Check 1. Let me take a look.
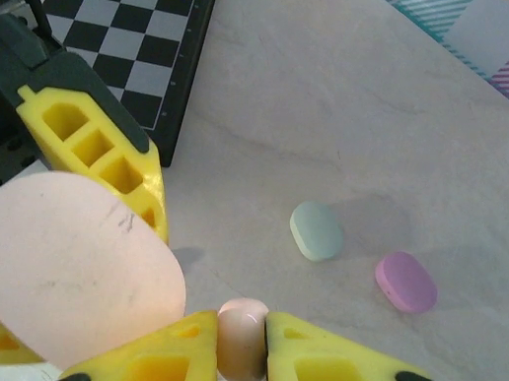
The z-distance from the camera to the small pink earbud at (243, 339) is 3.4 inches.
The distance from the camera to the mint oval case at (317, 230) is 14.7 inches.
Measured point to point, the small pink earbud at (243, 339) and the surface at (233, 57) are 17.4 inches apart.
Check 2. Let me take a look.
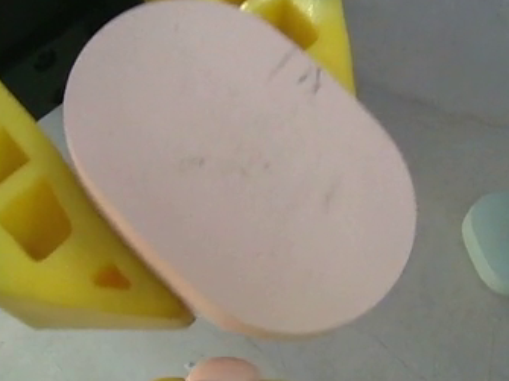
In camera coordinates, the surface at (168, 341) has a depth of 13.6 inches.
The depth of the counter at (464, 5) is 17.7 inches.
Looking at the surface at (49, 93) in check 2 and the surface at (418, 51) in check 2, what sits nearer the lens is the surface at (49, 93) in check 2.
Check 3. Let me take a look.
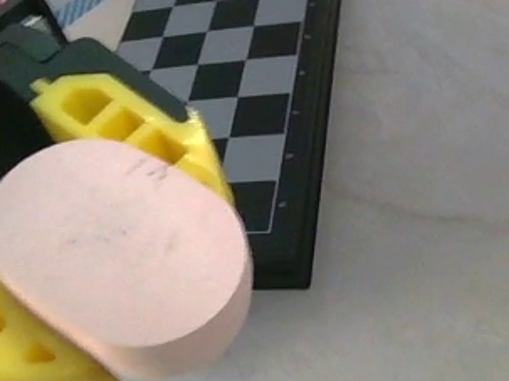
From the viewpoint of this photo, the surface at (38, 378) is 5.4 inches away.
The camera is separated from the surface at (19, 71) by 6.9 inches.
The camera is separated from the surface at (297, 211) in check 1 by 15.0 inches.
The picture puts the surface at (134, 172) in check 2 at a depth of 3.3 inches.
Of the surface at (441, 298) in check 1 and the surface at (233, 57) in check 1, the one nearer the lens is the surface at (441, 298) in check 1.
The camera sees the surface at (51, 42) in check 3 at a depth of 7.0 inches.
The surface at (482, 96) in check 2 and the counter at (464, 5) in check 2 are 3.1 inches apart.
